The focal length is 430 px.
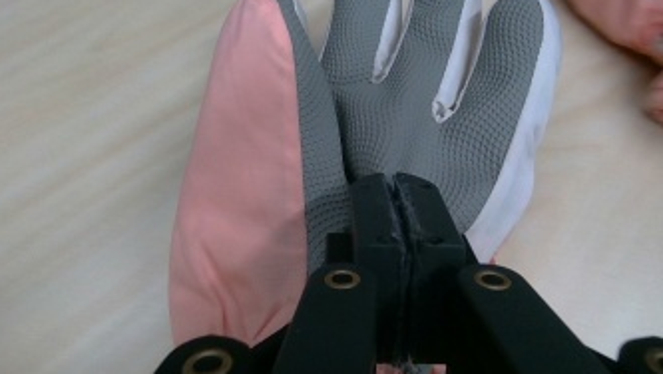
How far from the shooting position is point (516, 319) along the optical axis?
0.205ft

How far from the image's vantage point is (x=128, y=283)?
0.514ft

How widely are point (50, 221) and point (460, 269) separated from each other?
0.504 feet

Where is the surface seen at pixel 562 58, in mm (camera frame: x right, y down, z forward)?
(116, -65, 210)

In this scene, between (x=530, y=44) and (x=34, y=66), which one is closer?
(x=530, y=44)

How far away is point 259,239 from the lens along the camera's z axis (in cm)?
12.4

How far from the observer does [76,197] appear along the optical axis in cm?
16.8

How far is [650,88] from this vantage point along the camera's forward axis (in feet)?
0.68

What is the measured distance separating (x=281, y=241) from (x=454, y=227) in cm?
5.3

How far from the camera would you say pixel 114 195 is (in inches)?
6.66

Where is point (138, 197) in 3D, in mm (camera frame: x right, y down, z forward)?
(-74, 4, 169)

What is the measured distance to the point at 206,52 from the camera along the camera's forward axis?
198mm

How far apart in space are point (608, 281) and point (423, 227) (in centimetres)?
12.5

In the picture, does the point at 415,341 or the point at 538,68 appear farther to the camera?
the point at 538,68

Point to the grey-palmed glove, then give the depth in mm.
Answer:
(409, 94), 143 mm

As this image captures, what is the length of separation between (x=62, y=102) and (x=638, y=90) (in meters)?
0.27

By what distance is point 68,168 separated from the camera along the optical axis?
0.567 ft

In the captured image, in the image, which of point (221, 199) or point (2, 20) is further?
point (2, 20)
